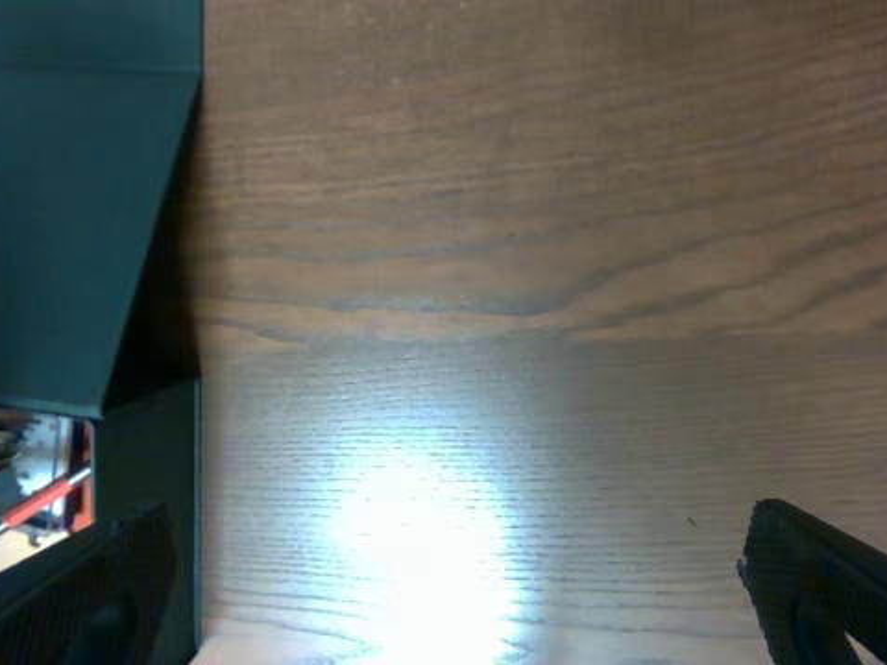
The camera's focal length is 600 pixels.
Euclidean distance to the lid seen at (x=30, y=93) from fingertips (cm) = 35.2
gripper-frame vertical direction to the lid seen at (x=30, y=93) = up
